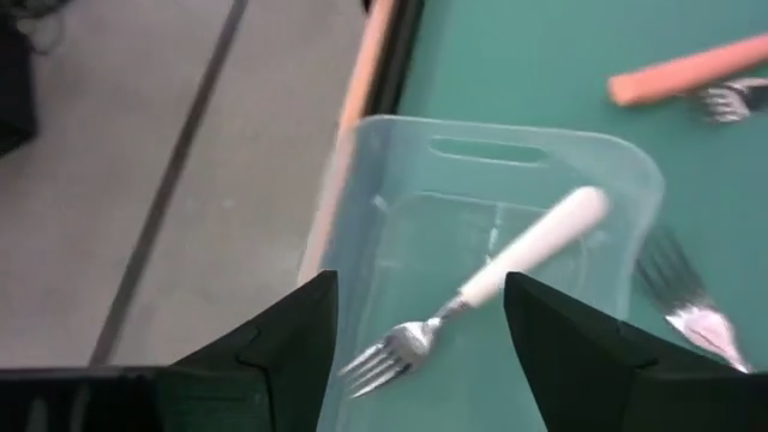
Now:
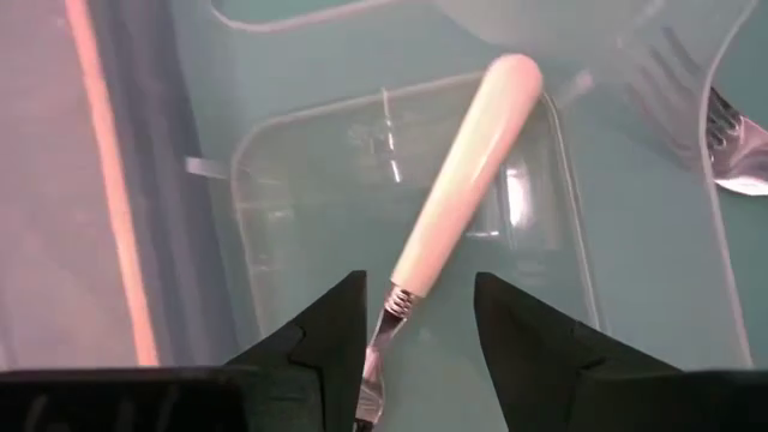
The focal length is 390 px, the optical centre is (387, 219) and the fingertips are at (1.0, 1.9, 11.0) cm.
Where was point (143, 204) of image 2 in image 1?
[344, 208]
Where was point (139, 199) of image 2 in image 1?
[343, 205]
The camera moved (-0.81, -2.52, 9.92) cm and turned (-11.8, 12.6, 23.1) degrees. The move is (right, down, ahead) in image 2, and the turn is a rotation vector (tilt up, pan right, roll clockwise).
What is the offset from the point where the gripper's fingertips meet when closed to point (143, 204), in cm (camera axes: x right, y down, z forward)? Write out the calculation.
In image 1: (344, 208)
Lens distortion: small
Without the rotation = (344, 208) rotated by (11.8, -12.6, -23.1) degrees = (236, 163)
Disparity in x = 236 - 143 = 93 px
Pixels from centre = 236 - 387 = -151 px
Depth = (focal length * move right - pixels from centre * move ahead) / disparity = (390 * (-0.81) - (-151) * 9.92) / 93 = (-315.9 - (-1497.92)) / 93 = 1182.02 / 93 = 12.7 cm
Right of the camera = (x - centre x) * depth / focal length = (143 - 387) * 12.7 / 390 = -7.9 cm
Down from the camera = (y - centre y) * depth / focal length = (204 - 219) * 12.7 / 390 = -0.5 cm
From the fingertips = (right, down, depth) - fingertips = (-7.9, -0.5, 12.7) - (1.0, 1.9, 11.0) = (-8.9, -2.4, 1.7) cm
Is that point where the fingertips would close? no
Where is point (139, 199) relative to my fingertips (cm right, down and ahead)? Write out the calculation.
In image 1: (343, 205)
Lens distortion: small
Without the rotation = (343, 205) rotated by (11.8, -12.6, -23.1) degrees = (233, 160)
Disparity in x = 233 - 139 = 94 px
Pixels from centre = 233 - 387 = -154 px
Depth = (focal length * move right - pixels from centre * move ahead) / disparity = (390 * (-0.81) - (-154) * 9.92) / 94 = (-315.9 - (-1527.68)) / 94 = 1211.78 / 94 = 12.9 cm
Right of the camera = (x - centre x) * depth / focal length = (139 - 387) * 12.9 / 390 = -8.2 cm
Down from the camera = (y - centre y) * depth / focal length = (199 - 219) * 12.9 / 390 = -0.7 cm
From the fingertips = (right, down, depth) - fingertips = (-8.2, -0.7, 12.9) - (1.0, 1.9, 11.0) = (-9.2, -2.6, 1.9) cm
Is that point where the fingertips would close? no
